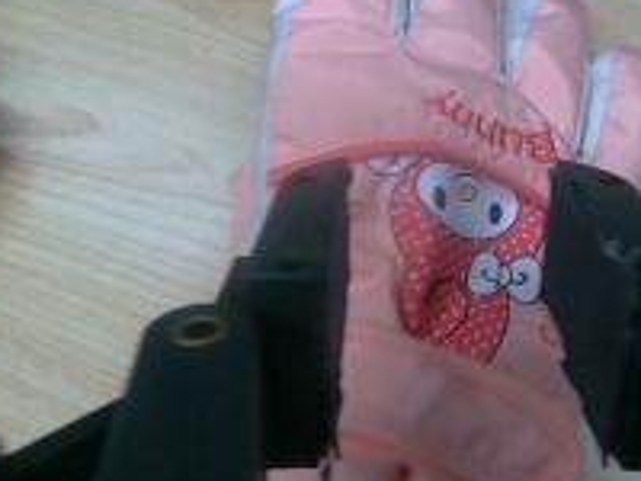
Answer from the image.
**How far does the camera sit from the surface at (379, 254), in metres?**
0.144 m.

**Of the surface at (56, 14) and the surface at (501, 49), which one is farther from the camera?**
The surface at (56, 14).

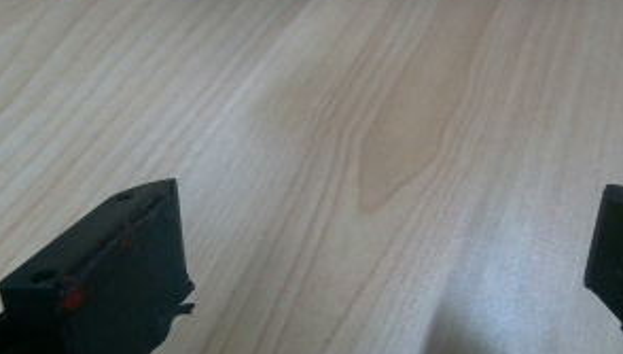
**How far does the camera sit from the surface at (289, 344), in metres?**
0.111 m.

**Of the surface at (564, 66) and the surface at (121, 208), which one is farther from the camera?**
The surface at (564, 66).

